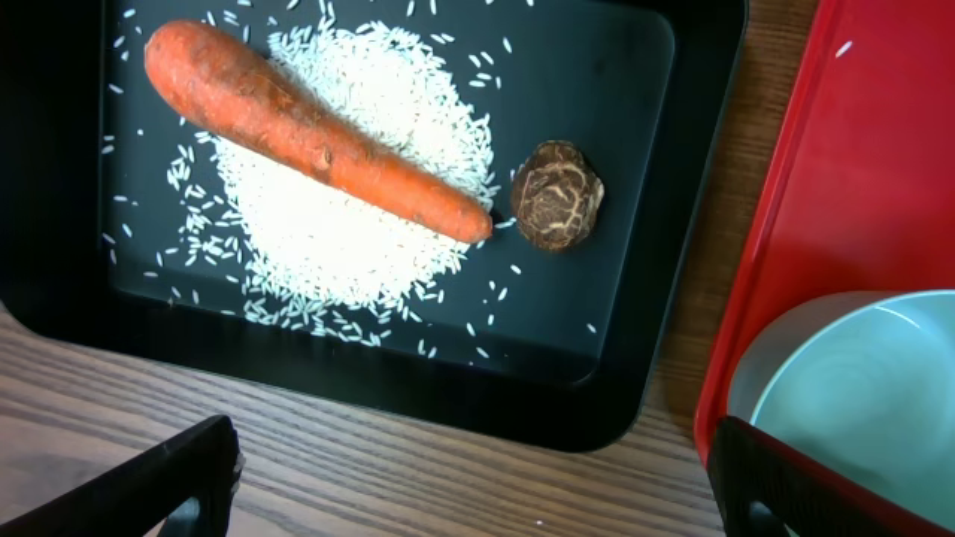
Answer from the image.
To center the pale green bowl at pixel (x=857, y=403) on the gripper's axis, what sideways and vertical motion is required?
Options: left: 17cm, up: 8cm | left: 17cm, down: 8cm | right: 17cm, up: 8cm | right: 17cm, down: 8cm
right: 17cm, down: 8cm
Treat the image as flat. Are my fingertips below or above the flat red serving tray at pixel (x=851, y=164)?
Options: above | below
below
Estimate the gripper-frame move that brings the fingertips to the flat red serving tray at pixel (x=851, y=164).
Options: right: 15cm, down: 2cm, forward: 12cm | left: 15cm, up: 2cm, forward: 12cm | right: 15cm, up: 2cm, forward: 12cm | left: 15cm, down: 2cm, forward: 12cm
right: 15cm, up: 2cm, forward: 12cm
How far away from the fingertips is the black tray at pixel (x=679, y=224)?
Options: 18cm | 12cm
12cm
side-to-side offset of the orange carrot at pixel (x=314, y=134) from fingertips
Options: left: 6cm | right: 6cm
left: 6cm
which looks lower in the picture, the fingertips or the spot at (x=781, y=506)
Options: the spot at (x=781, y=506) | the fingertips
the spot at (x=781, y=506)
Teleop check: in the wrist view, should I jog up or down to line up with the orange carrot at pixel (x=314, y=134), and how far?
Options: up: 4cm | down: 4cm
up: 4cm
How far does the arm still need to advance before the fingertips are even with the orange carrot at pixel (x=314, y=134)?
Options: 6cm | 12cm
12cm
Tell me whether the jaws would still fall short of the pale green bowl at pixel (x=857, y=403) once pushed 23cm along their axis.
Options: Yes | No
No
